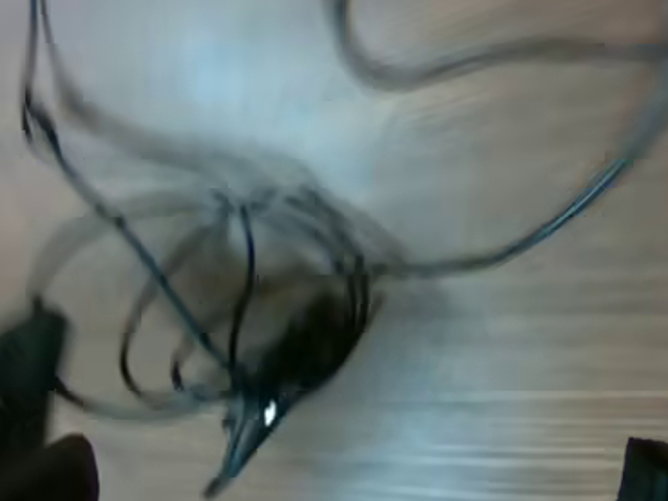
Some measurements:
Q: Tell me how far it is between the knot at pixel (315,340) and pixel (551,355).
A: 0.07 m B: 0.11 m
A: B: 0.11 m
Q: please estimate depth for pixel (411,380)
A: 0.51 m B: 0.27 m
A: B: 0.27 m
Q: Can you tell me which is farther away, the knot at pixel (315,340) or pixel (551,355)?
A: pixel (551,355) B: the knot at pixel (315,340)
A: B: the knot at pixel (315,340)
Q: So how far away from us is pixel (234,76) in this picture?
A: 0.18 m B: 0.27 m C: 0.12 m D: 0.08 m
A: B: 0.27 m
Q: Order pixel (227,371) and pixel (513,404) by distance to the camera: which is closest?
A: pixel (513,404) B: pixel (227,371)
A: A: pixel (513,404)
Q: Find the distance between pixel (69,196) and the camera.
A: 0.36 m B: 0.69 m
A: A: 0.36 m
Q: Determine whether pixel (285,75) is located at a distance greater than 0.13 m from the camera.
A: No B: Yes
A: B: Yes
